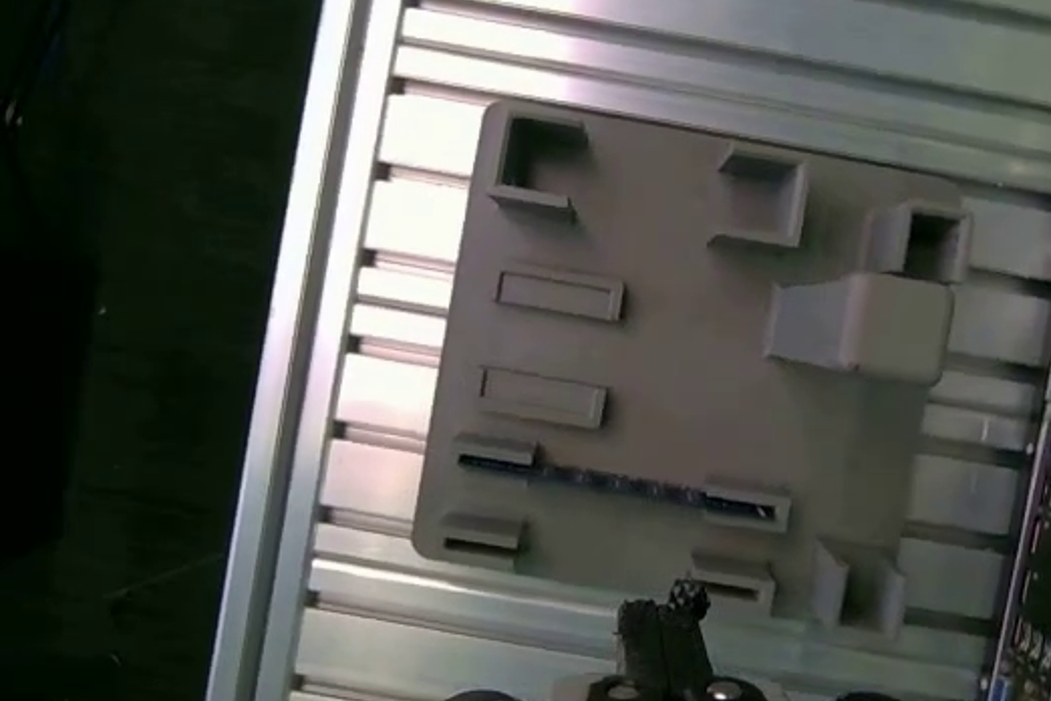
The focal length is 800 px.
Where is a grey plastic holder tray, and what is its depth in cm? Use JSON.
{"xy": [697, 333], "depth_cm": 35.5}
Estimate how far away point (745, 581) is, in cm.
33.6
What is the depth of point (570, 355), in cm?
35.5
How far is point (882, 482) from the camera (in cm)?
35.9
